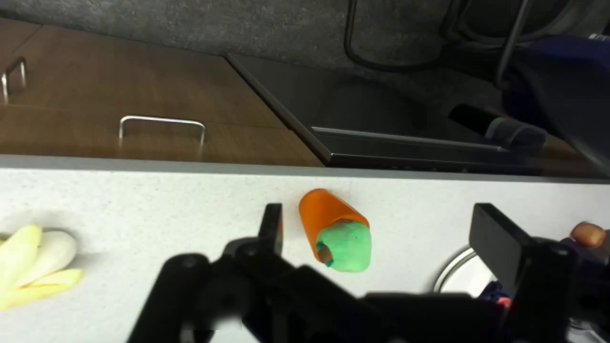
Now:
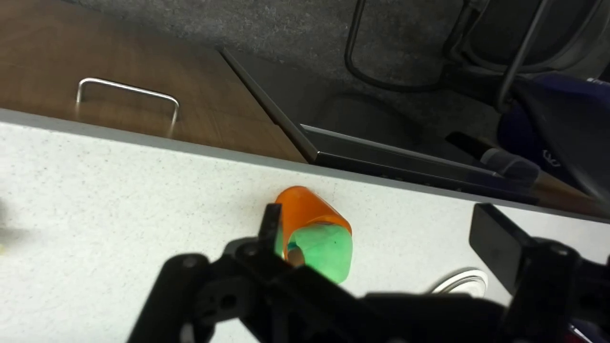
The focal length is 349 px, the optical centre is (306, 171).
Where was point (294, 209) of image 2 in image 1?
[317, 211]
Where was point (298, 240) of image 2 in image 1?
[325, 239]
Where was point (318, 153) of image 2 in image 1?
[332, 155]
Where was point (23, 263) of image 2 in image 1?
[97, 280]
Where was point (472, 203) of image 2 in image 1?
[477, 182]
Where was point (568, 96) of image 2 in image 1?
[567, 64]
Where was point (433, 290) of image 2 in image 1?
[447, 266]
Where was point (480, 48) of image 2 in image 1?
[476, 25]
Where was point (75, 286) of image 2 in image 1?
[139, 294]
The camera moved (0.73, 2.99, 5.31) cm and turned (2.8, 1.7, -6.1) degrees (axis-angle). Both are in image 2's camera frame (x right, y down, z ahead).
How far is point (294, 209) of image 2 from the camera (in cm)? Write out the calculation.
Match in image 1: (317, 211)
Lens distortion: small
Corrected for the turn = (317, 211) rotated by (-2.8, -1.7, 6.1) degrees = (301, 229)
Parallax in y = 229 − 209 = 20 px
Pixels from centre = 229 − 171 = 58 px
Depth = (focal length × move down − pixels from centre × move ahead) ÷ parallax = (349 × 2.99 − 58 × 5.31) ÷ 20 = (1043.51 − 307.98) ÷ 20 = 735.53 ÷ 20 = 36.8 cm
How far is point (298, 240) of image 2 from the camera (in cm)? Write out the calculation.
Match in image 1: (325, 239)
Lens distortion: small
Corrected for the turn = (325, 239) rotated by (-2.8, -1.7, 6.1) degrees = (306, 258)
Parallax in y = 258 − 240 = 18 px
Pixels from centre = 258 − 171 = 87 px
Depth = (focal length × move down − pixels from centre × move ahead) ÷ parallax = (349 × 2.99 − 87 × 5.31) ÷ 18 = (1043.51 − 461.97) ÷ 18 = 581.54 ÷ 18 = 32.3 cm
